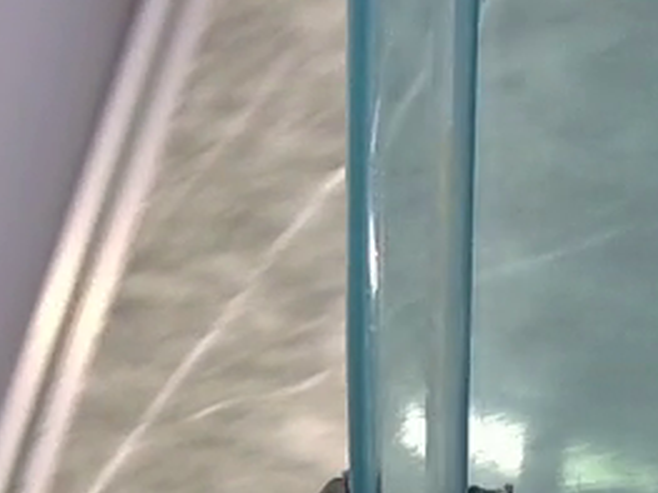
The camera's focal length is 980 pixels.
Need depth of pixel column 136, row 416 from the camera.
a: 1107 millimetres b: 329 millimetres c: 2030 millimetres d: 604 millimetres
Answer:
b: 329 millimetres
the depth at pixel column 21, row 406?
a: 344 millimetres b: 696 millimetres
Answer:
a: 344 millimetres
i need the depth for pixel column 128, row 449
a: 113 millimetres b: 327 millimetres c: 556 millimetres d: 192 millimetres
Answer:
b: 327 millimetres
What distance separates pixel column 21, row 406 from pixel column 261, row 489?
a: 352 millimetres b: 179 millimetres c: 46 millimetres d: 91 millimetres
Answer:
d: 91 millimetres
